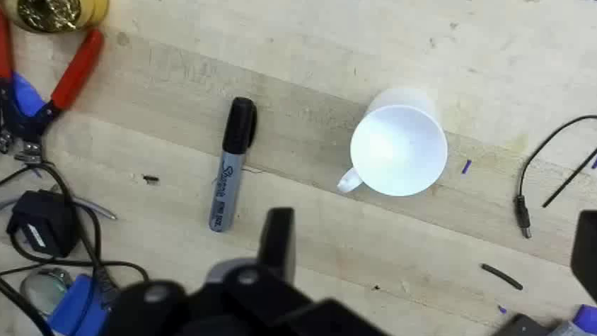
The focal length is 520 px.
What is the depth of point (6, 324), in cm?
63.0
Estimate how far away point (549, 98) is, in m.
0.44
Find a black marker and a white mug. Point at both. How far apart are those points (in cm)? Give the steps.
Black marker: pixel (242, 112), depth ≈ 46.3 cm
White mug: pixel (400, 151), depth ≈ 39.3 cm
Gap across the image ≈ 13.8 cm
Depth gap = 46.3 - 39.3 = 7.0 cm
Total distance = sqrt(gap across the image^2 + depth gap^2) = sqrt(13.8^2 + 7.0^2) = 15.5 cm
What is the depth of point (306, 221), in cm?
52.0
